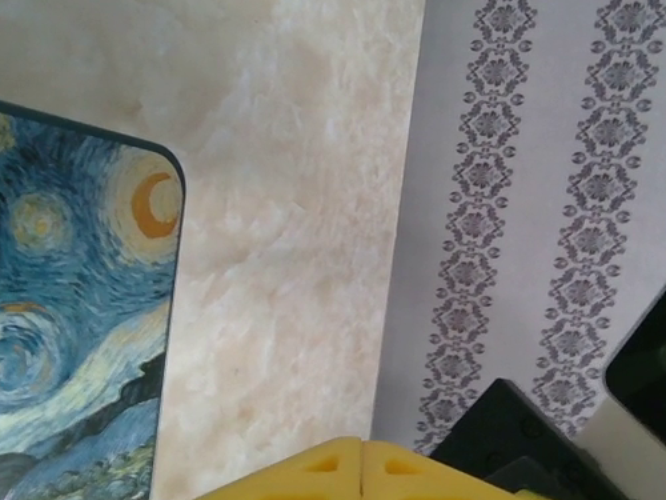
From the camera's point of view, is the surface at column 31, row 199 or the surface at column 600, row 183 farther away? -> the surface at column 600, row 183
Estimate the true distance between the surface at column 393, row 92 and the surface at column 216, row 295. -> 0.305 m
Identify whichever of the surface at column 369, row 198 and the surface at column 131, row 162 lies farther from the camera. -> the surface at column 369, row 198
In this picture, how far from the camera is the surface at column 393, row 92? -> 0.521 m
I'm trying to tell which is farther from the camera, the surface at column 216, row 295 or the surface at column 452, row 302. -> the surface at column 452, row 302
Roughly how far is the surface at column 452, row 302 from the surface at column 369, row 198 in the actual scene? -> 0.213 m
Please estimate how far the surface at column 131, row 162 lies from the surface at column 31, row 199. -> 0.031 m
